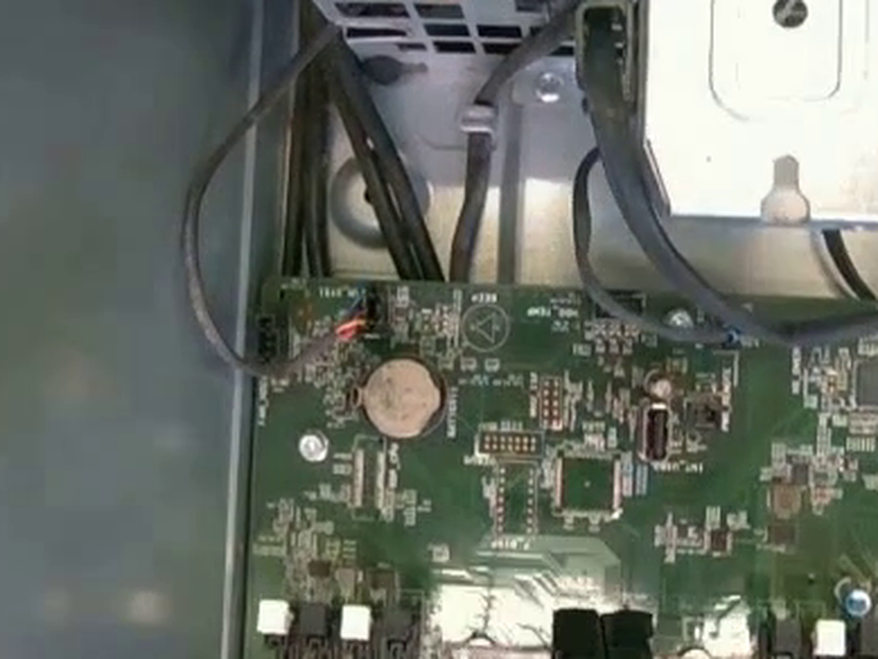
Could you tell me whether the round coin battery would fit into a gap 10 mm wide? Reply YES or NO.
NO
Between the silvery drive bracket @ (786, 39) and the round coin battery @ (400, 398), what's the distance, in millimetres?
129 mm
The silvery drive bracket — depth, in millimetres?
153 mm
